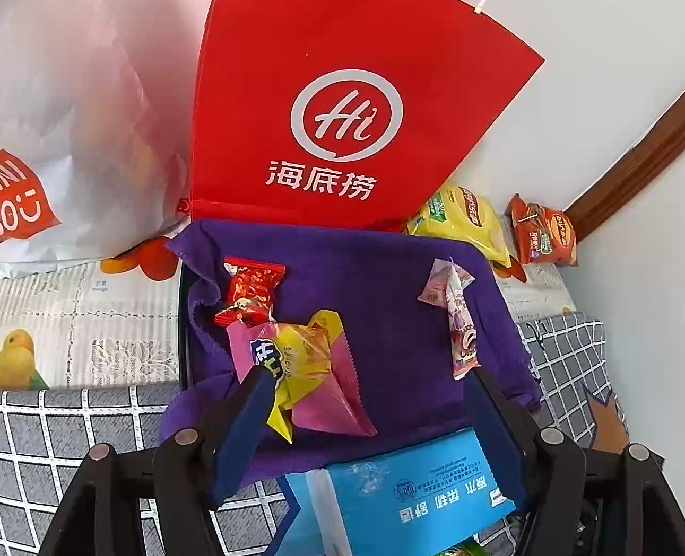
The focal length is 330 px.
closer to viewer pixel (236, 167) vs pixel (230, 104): pixel (230, 104)
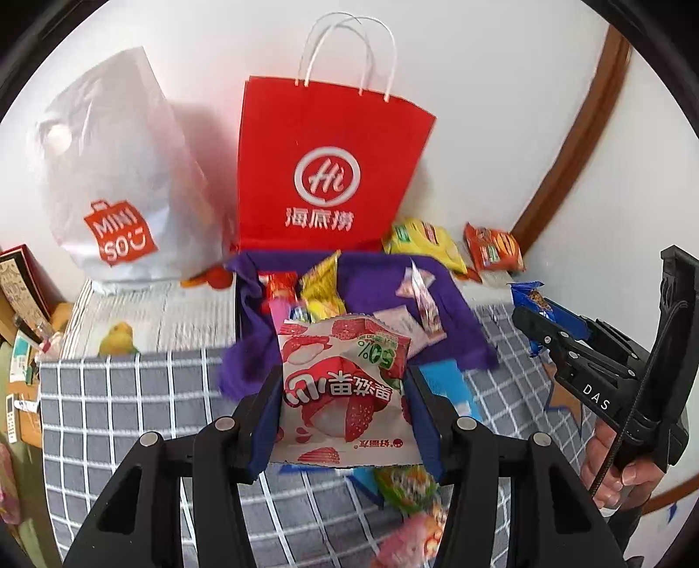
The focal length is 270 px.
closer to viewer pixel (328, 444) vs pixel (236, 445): pixel (236, 445)
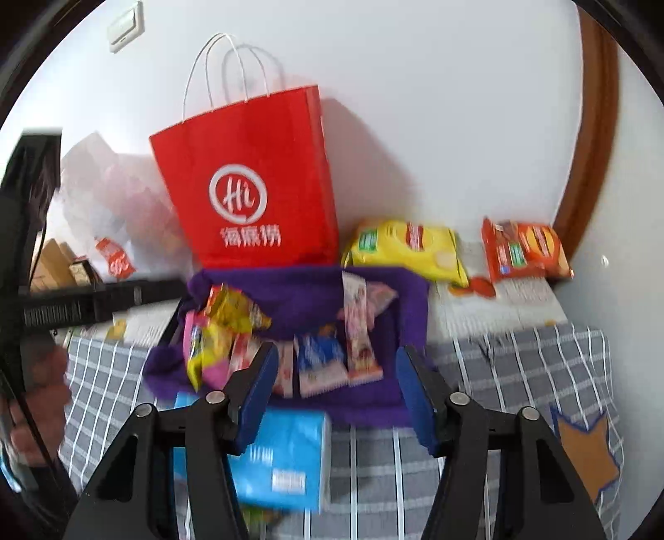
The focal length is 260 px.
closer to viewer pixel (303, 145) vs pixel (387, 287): pixel (303, 145)
